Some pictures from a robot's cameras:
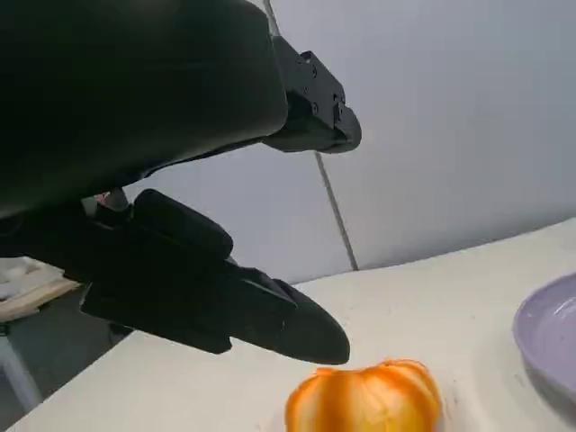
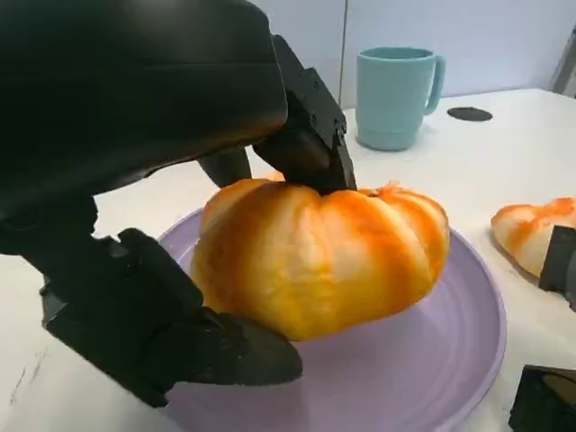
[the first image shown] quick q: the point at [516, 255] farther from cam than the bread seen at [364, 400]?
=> Yes
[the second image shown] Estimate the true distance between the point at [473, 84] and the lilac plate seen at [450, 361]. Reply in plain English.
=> Somewhere around 0.581 m.
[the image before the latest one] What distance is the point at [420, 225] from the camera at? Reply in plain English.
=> About 0.551 m from the camera.
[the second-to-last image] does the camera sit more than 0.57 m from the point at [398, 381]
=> No
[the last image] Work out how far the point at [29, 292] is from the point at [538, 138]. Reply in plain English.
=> Somewhere around 0.563 m.
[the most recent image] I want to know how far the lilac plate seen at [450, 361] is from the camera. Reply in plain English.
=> It's about 0.183 m away.
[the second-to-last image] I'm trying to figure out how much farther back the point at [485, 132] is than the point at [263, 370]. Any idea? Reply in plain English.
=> Roughly 0.102 m farther from the camera.
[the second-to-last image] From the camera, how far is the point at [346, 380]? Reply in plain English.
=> The depth is 0.246 m.
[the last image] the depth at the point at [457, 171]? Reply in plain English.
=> Roughly 0.377 m.
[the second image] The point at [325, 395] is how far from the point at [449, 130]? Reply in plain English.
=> 0.421 m or so.
